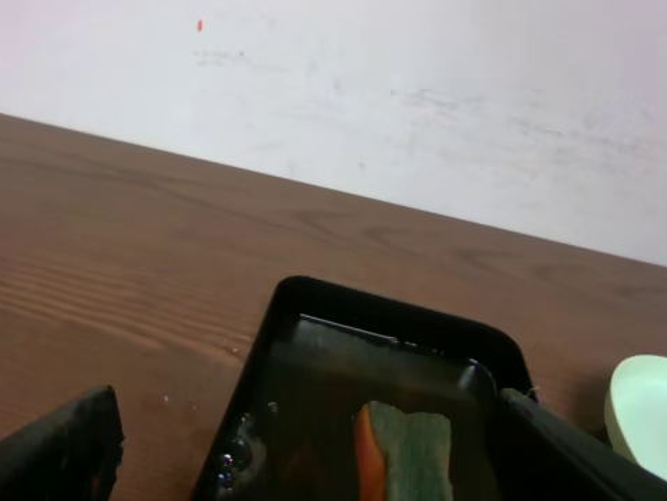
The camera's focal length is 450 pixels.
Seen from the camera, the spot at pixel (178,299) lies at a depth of 0.354 m.
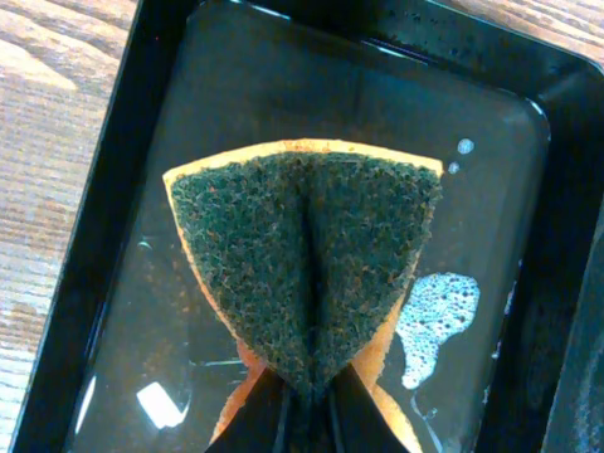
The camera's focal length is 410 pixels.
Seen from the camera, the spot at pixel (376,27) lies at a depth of 0.172 m.
